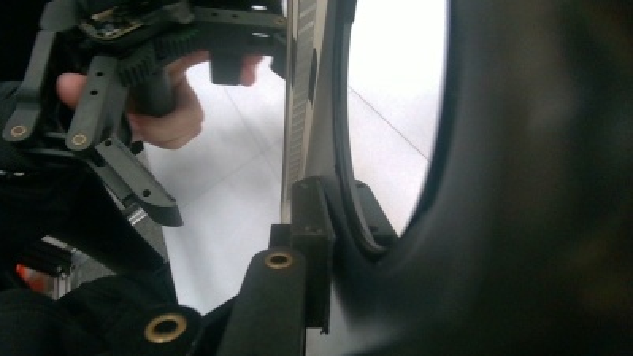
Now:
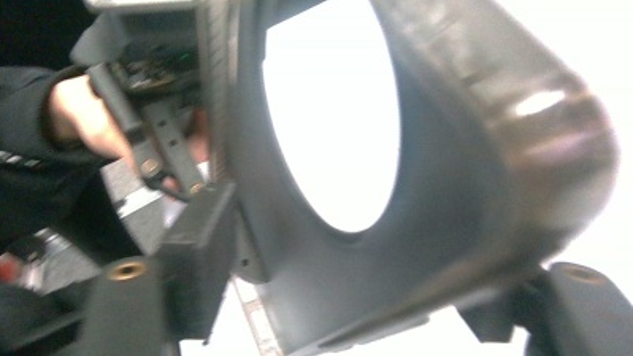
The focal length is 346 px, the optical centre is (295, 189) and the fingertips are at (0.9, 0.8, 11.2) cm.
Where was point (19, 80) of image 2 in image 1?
out of view
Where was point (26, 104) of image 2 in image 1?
[2, 118]
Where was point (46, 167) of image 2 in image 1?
[31, 174]
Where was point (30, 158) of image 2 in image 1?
[14, 171]
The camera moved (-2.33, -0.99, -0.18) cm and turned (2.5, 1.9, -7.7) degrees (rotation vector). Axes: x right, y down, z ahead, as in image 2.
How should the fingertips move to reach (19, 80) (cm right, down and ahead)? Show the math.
In image 1: out of view, so can't triangulate
Depth by eye ≈ 23.5 cm
Right of the camera ≈ -18.9 cm
Down from the camera ≈ -7.5 cm
From the fingertips = (right, down, depth) − fingertips = (-18.9, -7.5, 23.5) − (0.9, 0.8, 11.2) = (-19.8, -8.3, 12.3) cm
Would closing now pinch that exact spot? no
